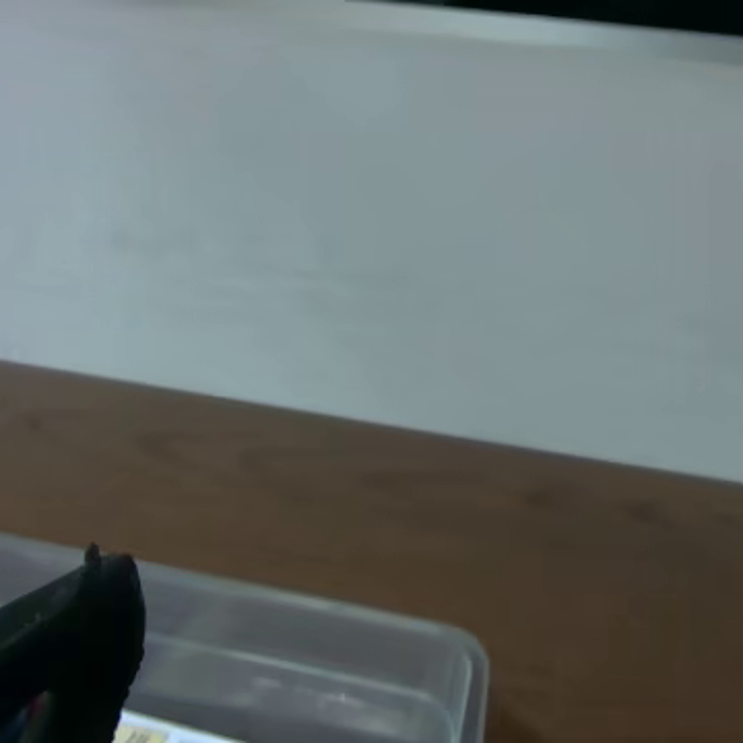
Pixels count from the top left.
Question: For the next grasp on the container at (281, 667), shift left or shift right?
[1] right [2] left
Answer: [2] left

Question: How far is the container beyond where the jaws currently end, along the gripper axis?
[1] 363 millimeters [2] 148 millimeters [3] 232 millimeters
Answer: [2] 148 millimeters

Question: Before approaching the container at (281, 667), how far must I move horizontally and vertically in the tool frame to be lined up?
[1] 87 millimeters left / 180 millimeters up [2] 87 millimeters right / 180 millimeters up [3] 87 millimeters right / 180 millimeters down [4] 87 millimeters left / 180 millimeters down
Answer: [4] 87 millimeters left / 180 millimeters down

